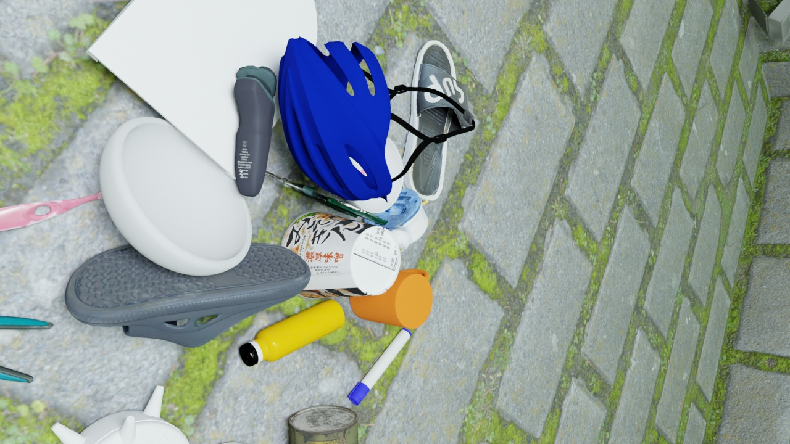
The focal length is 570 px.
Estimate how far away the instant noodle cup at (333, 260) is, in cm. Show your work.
Opposite edges: (280, 245), (398, 245)
Physical size across the view ≈ 15.4 cm
Apparent size = 398 - 280 = 118 px
Depth = focal length · physical size / apparent size = 570 · 15.4 / 118 = 74.4 cm
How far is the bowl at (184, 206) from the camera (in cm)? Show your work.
Opposite edges: (106, 143), (241, 261)
Physical size across the view ≈ 18.5 cm
Apparent size = √((241 - 106)² + (261 - 143)²) = 179 px
Depth = focal length · physical size / apparent size = 570 · 18.5 / 179 = 58.9 cm
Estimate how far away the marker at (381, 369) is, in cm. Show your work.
Opposite edges: (409, 329), (351, 402)
Physical size across the view ≈ 14.2 cm
Apparent size = √((409 - 351)² + (402 - 329)²) = 93 px
Depth = focal length · physical size / apparent size = 570 · 14.2 / 93 = 87.0 cm
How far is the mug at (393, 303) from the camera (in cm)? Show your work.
Opposite edges: (349, 299), (433, 299)
Physical size across the view ≈ 12.3 cm
Apparent size = 433 - 349 = 84 px
Depth = focal length · physical size / apparent size = 570 · 12.3 / 84 = 83.5 cm
